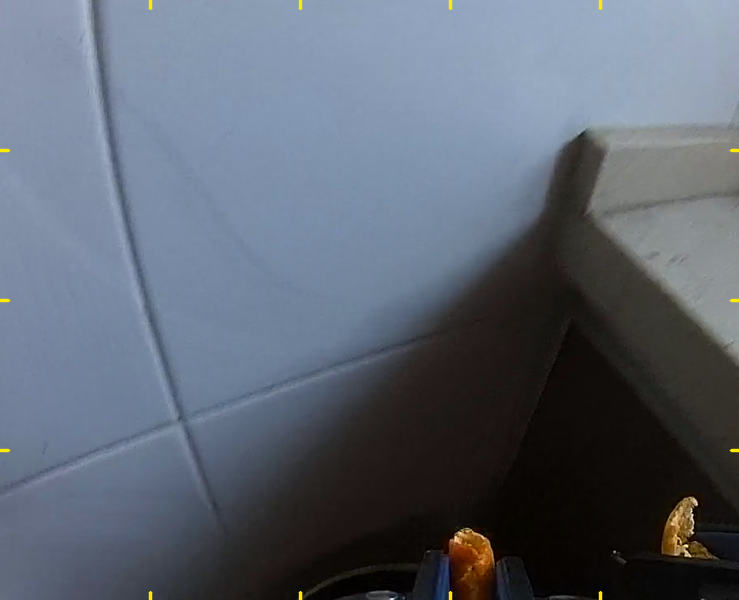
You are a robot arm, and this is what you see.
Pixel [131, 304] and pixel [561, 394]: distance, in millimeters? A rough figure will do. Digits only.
276
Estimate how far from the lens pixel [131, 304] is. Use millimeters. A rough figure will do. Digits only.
240
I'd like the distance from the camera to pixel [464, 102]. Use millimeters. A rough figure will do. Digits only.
247
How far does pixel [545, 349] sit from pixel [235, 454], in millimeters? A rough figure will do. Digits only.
207
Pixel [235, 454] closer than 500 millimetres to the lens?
yes
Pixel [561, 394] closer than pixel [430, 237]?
no
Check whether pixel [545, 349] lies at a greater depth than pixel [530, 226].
yes
